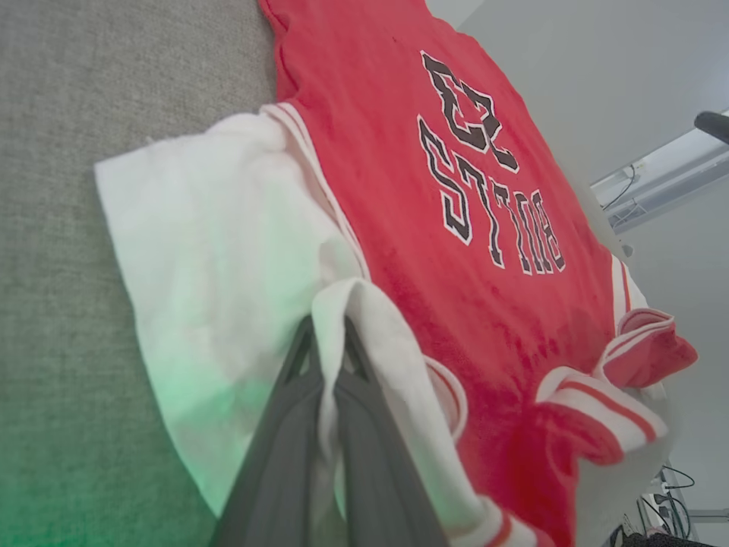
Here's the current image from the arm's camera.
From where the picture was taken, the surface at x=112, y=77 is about 9.6 cm away.
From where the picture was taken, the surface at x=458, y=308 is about 16.2 cm away.
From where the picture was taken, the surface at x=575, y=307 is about 26.5 cm away.
